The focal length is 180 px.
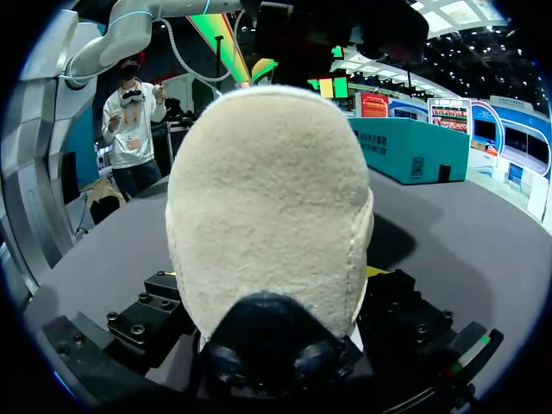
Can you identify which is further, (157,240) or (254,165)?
(157,240)

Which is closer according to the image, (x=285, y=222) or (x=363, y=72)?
(x=285, y=222)

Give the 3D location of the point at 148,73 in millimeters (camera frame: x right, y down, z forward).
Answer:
(-3735, -3548, 3252)

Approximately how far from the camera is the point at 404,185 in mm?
323

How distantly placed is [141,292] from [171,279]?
9.0cm

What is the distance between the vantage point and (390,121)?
33.3cm

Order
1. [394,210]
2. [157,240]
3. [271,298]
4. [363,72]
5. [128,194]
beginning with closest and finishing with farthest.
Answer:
[271,298], [157,240], [394,210], [128,194], [363,72]

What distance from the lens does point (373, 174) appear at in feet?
1.301

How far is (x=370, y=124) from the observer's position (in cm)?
42.2

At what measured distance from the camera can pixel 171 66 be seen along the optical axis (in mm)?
3545

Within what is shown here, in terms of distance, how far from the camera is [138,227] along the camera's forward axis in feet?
0.706

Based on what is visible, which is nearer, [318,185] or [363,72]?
[318,185]

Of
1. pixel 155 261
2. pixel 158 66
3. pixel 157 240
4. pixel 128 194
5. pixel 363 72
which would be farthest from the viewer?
pixel 363 72

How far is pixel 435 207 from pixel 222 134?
12.80 inches

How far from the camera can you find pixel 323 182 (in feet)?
0.159

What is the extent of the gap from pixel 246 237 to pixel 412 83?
8.334 m

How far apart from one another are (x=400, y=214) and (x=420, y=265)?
107 millimetres

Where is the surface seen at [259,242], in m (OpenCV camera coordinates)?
(-0.006, 0.012, 0.047)

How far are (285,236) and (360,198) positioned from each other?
0.026 meters

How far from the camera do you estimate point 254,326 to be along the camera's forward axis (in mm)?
41

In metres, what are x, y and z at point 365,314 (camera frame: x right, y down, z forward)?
(0.037, 0.050, 0.061)

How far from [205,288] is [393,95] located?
7.895 meters

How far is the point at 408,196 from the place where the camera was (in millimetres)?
271
